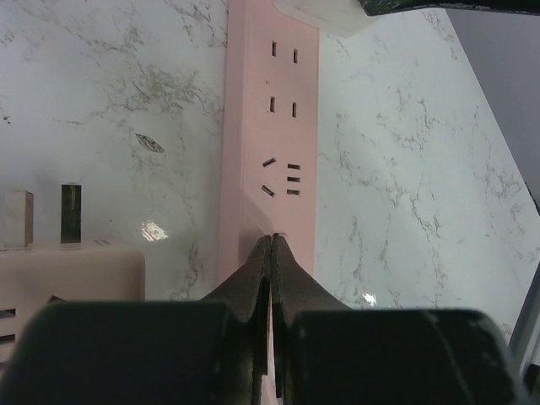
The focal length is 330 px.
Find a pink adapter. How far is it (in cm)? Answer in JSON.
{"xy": [67, 270], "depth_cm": 8.9}
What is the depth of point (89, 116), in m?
0.142
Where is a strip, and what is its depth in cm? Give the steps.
Location: (270, 126)
Opposite edges: (223, 141), (316, 144)
Apparent size = sqrt((316 - 223)^2 + (144 - 141)^2) = 93 px
True size: about 4.8 cm
Distance from the camera = focal length * true size / apparent size = 330 * 4.8 / 93 = 17.0 cm
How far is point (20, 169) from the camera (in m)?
0.129
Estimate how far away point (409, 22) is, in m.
0.261
